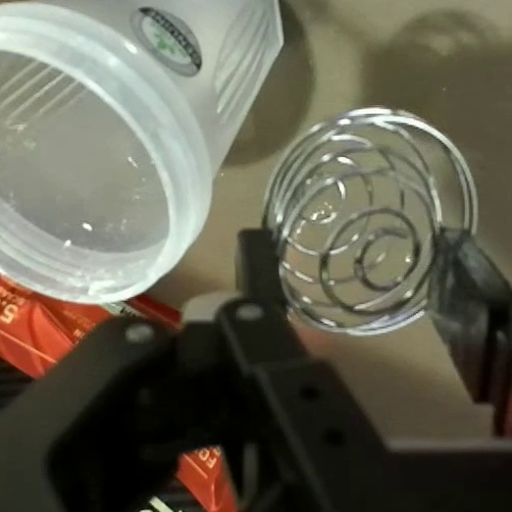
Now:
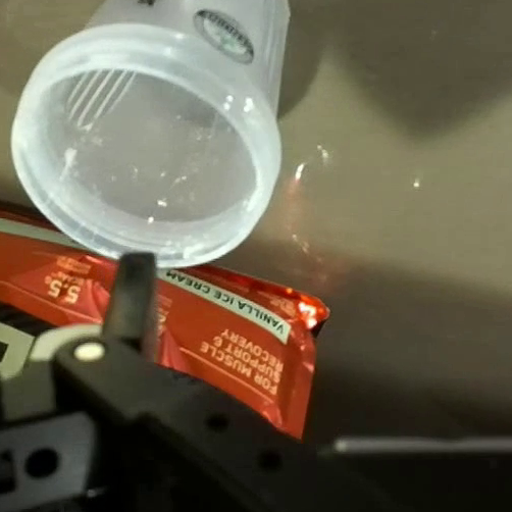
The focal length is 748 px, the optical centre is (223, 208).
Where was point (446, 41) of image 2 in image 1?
[456, 100]
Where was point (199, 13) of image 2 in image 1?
[141, 10]
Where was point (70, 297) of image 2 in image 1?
[6, 316]
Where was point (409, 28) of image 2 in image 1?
[416, 79]
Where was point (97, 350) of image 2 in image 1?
on the gripper
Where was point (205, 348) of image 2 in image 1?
hidden
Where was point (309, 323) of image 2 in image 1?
hidden
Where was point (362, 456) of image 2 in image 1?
on the gripper
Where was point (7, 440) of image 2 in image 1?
on the gripper
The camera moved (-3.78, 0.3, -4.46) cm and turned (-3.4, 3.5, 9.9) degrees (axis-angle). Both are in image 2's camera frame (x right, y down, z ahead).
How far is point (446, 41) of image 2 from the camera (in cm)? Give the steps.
Same point in image 1: (456, 100)
Lens distortion: small
Corrected for the turn = (456, 100) rotated by (3.4, -3.5, -9.9) degrees = (384, 22)
Shift in x = 384 − 446 = -62 px
Pixels from centre = 384 − 223 = 161 px
Depth = (focal length × move right − pixels from centre × move ahead) ÷ shift = (748 × (-3.78) − 161 × (-4.46)) ÷ (-62) = (-2827.44 − (-718.06)) ÷ (-62) = -2109.38 ÷ (-62) = 34.0 cm
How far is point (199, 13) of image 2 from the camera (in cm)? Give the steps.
Same point in image 1: (141, 10)
Lens distortion: small
Corrected for the turn = (141, 10) rotated by (3.4, -3.5, -9.9) degrees = (55, -19)
Shift in x = 55 − 199 = -144 px
Pixels from centre = 55 − 223 = -168 px
Depth = (focal length × move right − pixels from centre × move ahead) ÷ shift = (748 × (-3.78) − (-168) × (-4.46)) ÷ (-144) = (-2827.44 − 749.28) ÷ (-144) = -3576.72 ÷ (-144) = 24.8 cm
